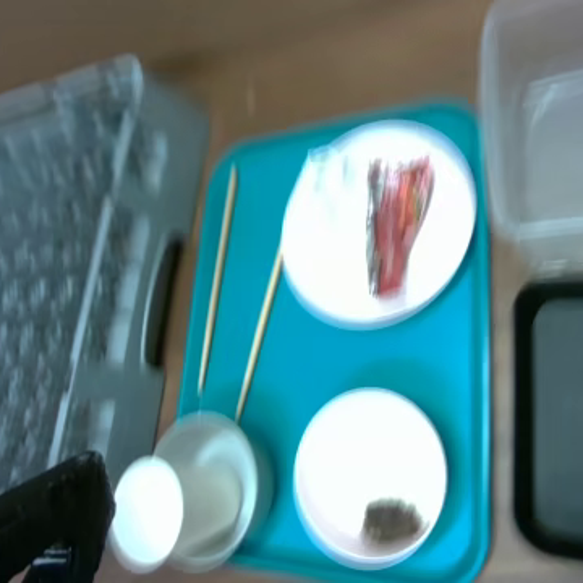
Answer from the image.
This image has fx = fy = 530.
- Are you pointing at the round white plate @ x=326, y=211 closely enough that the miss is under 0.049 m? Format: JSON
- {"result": false}
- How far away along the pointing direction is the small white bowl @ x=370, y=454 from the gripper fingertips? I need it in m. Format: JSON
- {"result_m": 0.257}
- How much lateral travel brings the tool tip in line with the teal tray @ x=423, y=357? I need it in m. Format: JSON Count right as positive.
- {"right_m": 0.051}
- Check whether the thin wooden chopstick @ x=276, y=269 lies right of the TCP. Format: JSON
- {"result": false}
